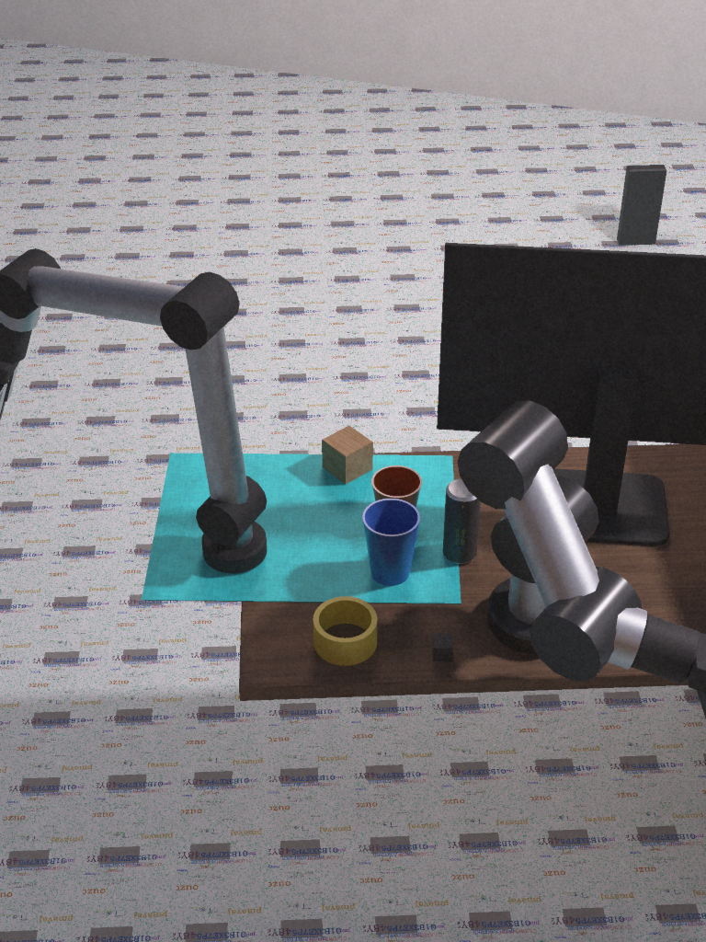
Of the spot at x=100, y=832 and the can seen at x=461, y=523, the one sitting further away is the spot at x=100, y=832.
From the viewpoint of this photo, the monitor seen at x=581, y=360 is 2.04 m away.
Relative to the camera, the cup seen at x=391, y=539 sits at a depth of 2.01 m.
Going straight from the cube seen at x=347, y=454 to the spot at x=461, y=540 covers 0.26 m.
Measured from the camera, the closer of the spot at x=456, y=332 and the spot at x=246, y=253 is the spot at x=456, y=332.
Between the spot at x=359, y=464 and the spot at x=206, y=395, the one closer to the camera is the spot at x=206, y=395.
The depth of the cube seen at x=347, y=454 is 2.24 m.
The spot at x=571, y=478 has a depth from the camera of 2.27 m.
